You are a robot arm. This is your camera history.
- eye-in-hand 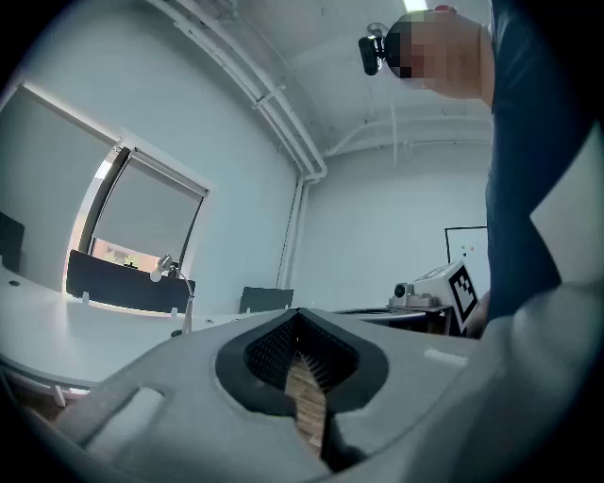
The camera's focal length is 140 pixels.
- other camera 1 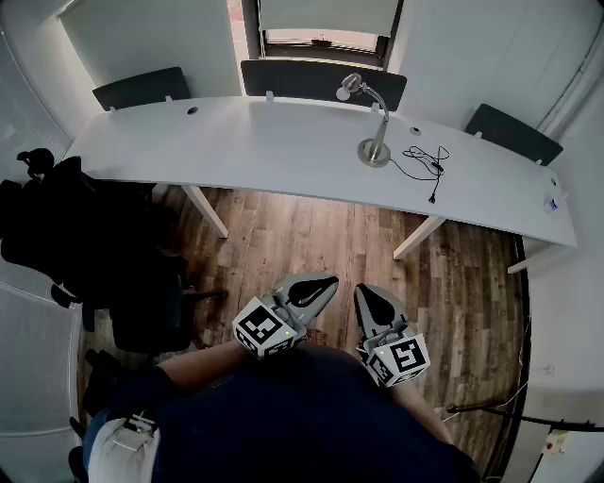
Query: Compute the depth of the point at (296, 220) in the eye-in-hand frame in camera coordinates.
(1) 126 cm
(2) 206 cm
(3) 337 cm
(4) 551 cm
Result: (2)
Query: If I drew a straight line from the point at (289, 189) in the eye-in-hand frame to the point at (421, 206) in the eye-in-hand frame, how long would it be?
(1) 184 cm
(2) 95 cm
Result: (1)
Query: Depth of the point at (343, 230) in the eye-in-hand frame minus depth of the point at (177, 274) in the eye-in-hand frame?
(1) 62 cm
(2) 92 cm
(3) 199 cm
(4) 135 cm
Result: (2)
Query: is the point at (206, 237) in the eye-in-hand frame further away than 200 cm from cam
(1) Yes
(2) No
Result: (2)
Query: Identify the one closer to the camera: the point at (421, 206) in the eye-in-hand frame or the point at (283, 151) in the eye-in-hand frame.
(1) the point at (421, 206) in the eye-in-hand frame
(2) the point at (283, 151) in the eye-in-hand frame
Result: (1)
